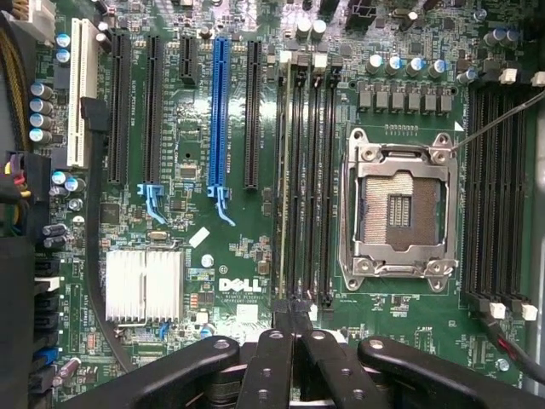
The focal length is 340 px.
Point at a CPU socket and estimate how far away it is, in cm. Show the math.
Location: (398, 187)
Edges: (398, 145), (398, 277)
Apparent size = 277 - 145 = 132 px
Real size ≈ 8.3 cm
Depth = focal length · real size / apparent size = 340 · 8.3 / 132 = 21.4 cm
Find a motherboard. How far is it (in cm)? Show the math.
Location: (281, 161)
Edges: (51, 201), (530, 201)
Apparent size = 530 - 51 = 479 px
Real size ≈ 30.9 cm
Depth = focal length · real size / apparent size = 340 · 30.9 / 479 = 21.9 cm
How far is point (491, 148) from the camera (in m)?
0.21
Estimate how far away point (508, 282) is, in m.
0.22
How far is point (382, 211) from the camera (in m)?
0.21
